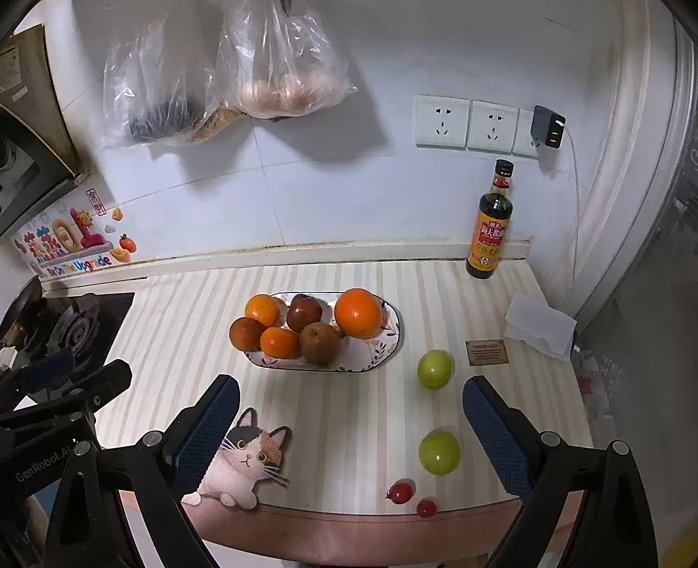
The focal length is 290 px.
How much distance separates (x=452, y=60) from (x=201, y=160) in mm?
459

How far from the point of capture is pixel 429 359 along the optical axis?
1.306ft

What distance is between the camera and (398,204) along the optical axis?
1.718ft

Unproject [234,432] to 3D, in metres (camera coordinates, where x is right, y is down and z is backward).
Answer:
(-0.181, 0.230, -0.381)

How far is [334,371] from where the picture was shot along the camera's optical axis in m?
0.435

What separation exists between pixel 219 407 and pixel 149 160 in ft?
1.873

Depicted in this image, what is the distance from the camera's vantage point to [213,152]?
17.20 inches

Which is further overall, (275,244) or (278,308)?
(275,244)

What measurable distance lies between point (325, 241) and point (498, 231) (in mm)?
344

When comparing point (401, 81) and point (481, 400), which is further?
point (401, 81)

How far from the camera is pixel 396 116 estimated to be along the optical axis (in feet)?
1.297

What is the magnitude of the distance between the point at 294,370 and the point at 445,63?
54.5cm

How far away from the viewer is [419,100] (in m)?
0.369

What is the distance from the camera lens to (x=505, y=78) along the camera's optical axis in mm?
317

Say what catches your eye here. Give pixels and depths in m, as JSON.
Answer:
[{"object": "cat-shaped mat", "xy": [244, 461], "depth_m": 0.348}, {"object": "soy sauce bottle", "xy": [490, 223], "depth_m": 0.457}, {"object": "largest orange", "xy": [358, 313], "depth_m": 0.432}, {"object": "floral plate", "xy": [385, 349], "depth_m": 0.448}, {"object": "small card", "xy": [486, 353], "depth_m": 0.441}]

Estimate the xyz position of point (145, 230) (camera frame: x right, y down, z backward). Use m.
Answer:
(-0.493, -0.136, -0.562)

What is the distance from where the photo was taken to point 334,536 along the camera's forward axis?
269 millimetres

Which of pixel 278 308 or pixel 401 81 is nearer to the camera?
pixel 401 81
